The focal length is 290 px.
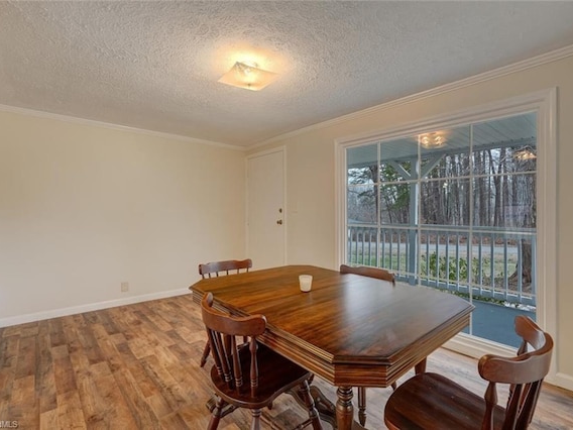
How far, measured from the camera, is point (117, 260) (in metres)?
3.70

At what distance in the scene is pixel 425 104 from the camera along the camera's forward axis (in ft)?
8.47

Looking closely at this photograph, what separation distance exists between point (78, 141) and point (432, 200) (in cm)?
386

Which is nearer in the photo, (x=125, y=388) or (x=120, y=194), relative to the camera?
(x=125, y=388)

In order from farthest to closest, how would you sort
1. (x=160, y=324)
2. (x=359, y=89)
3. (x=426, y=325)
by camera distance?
(x=160, y=324)
(x=359, y=89)
(x=426, y=325)

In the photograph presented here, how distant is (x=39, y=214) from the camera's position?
10.6 feet

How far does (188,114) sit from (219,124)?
0.45 m

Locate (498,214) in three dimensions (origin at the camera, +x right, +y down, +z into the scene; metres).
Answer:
(1.67, 0.00, 2.24)

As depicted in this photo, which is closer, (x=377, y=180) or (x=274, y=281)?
(x=274, y=281)

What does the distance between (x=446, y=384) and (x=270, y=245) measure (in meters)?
3.29

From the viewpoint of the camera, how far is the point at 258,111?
3137mm

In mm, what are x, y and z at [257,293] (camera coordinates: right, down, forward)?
(-153, 423, 1597)

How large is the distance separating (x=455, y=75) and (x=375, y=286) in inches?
69.7

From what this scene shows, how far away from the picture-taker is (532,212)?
2066 mm

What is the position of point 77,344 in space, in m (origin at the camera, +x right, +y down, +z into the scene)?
(-1.84, 1.14, 2.66)

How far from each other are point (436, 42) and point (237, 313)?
78.1 inches

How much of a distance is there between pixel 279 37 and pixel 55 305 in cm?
360

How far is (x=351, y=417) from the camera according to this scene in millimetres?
985

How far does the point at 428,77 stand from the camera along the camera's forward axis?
2270 mm

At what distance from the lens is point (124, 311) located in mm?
3501

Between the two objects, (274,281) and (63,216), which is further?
(63,216)

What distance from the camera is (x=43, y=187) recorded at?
326 centimetres

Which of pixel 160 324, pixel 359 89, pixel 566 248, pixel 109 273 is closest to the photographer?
pixel 566 248
